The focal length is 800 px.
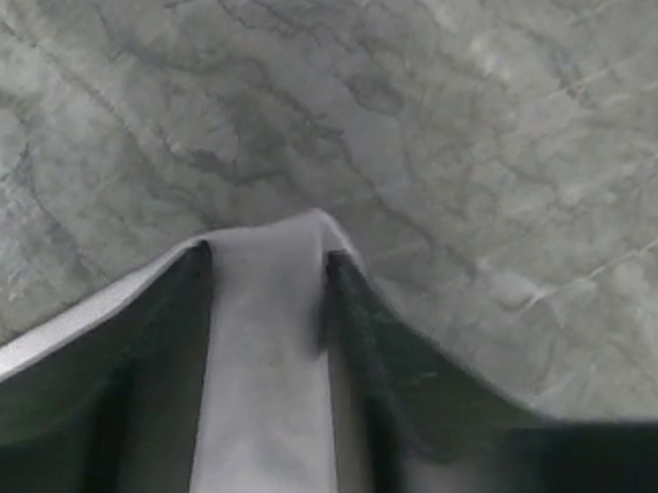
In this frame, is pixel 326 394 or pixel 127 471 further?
pixel 326 394

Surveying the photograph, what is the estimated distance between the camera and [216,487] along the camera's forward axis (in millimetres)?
166

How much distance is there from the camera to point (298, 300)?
15.6 centimetres

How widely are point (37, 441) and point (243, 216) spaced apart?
0.09 m

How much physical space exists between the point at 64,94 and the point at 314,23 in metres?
0.05

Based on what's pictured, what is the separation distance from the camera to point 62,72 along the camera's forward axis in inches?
5.41

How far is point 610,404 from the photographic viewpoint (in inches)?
7.10

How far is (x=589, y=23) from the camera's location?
0.15 metres

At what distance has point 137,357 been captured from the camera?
0.09 m

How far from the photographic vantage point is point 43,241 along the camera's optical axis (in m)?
0.15

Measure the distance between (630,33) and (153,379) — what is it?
0.11m

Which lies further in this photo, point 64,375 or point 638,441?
point 64,375

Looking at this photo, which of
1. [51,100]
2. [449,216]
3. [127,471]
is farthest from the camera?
[449,216]

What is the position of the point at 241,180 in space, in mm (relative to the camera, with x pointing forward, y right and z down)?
(150, -17, -13)

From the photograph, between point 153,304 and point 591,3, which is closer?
point 153,304

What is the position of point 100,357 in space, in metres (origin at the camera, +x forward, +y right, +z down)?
(0.093, -0.026, 0.013)

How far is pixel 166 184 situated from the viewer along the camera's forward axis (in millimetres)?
147

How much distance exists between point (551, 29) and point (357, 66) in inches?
1.49

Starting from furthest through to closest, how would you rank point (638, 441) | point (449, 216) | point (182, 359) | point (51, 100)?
point (449, 216), point (51, 100), point (182, 359), point (638, 441)

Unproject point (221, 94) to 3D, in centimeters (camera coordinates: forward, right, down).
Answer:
(14.4, -2.0, -2.8)

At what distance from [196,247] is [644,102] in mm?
92

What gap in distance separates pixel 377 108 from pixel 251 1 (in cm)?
3.1

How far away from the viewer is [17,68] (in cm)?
13.6
